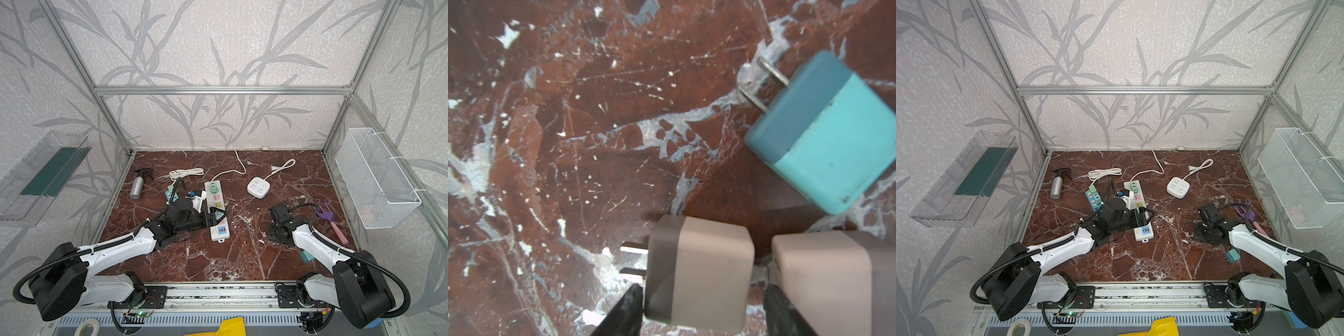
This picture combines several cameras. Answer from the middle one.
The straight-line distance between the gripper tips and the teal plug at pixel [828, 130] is 0.083 m.
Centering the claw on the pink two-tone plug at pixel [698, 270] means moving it 0.000 m to the right and 0.015 m up.
